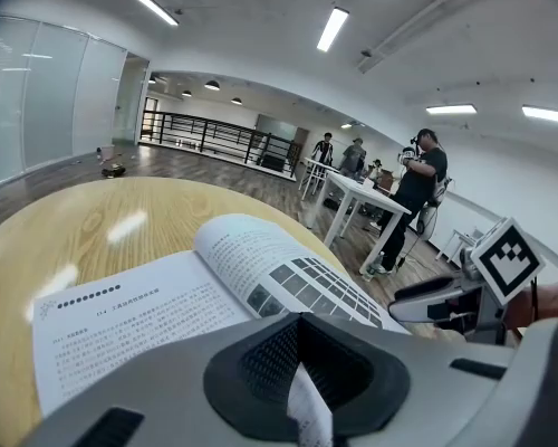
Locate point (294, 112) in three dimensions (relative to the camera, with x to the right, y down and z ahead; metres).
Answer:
(0.385, -3.345, 4.586)

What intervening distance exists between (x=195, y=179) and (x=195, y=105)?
153.56 inches

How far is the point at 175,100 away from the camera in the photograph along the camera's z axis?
4.485 meters

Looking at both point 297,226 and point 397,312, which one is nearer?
point 397,312

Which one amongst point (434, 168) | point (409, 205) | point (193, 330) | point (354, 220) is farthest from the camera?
point (354, 220)

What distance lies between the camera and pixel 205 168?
3.310 metres

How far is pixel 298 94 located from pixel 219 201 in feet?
15.058

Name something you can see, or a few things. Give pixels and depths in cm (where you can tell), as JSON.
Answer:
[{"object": "thin sheet", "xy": [310, 426]}, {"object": "book", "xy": [163, 297], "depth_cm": 12.9}]

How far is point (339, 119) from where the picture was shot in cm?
456.8

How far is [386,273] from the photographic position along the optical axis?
1614 millimetres

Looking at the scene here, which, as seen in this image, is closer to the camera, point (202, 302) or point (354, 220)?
point (202, 302)

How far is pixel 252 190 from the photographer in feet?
9.325

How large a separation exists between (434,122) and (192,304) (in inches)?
252.12

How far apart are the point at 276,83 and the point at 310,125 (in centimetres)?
167.9

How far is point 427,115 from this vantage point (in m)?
3.306

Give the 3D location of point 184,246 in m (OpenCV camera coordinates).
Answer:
(-0.127, 0.029, 0.213)

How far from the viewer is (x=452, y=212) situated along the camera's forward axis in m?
2.975

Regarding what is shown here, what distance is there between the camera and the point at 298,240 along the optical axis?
0.315 meters
